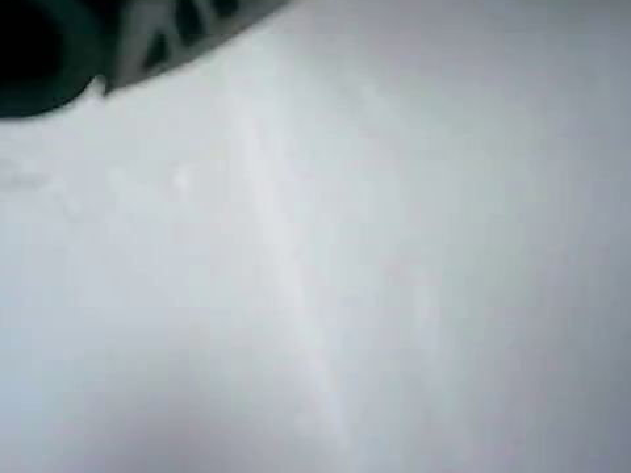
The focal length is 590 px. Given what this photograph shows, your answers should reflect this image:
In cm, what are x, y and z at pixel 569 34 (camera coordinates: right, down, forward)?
(7.5, -6.0, 18.0)

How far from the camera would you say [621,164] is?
0.194 meters

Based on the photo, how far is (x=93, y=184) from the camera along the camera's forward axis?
7.97 inches

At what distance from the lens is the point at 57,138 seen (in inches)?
7.77

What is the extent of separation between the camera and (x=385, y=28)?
0.182 metres

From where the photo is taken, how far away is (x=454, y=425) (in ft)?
0.766

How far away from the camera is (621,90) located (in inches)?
7.30

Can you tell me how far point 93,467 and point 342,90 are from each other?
0.186 metres

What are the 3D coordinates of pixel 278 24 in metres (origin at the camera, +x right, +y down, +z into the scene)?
(-0.011, -0.064, 0.182)

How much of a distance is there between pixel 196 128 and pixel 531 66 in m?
0.106

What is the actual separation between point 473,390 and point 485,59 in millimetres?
122

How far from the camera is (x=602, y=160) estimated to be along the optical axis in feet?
0.635

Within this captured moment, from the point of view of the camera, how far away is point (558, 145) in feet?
0.631

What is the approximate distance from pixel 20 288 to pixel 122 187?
0.192 feet

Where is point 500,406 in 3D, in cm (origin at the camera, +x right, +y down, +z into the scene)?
(7.2, 6.6, 23.0)

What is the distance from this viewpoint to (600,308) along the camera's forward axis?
8.38 inches
